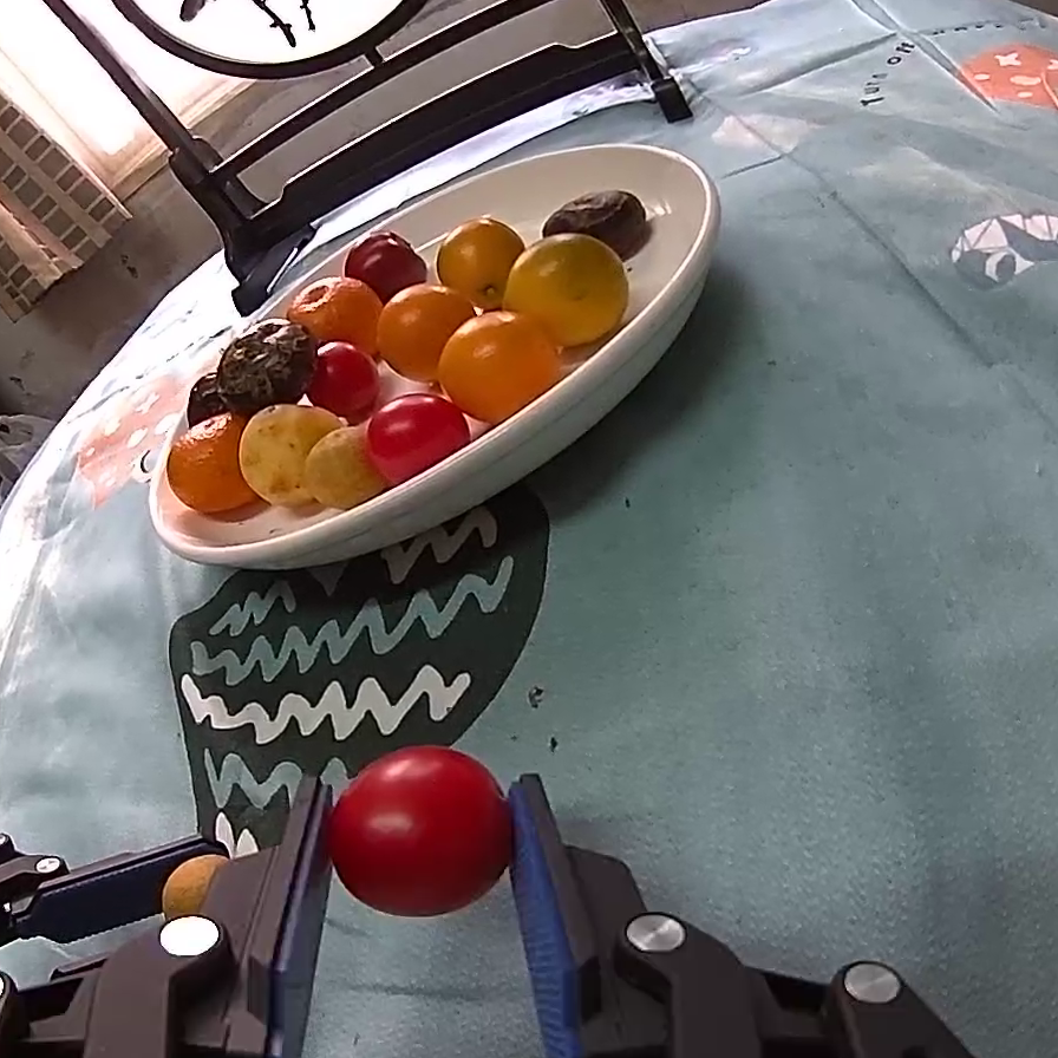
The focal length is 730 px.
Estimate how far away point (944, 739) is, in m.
0.10
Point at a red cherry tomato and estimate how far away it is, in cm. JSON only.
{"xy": [418, 830], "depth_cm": 10.8}
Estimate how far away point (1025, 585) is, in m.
0.11
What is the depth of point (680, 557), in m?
0.17
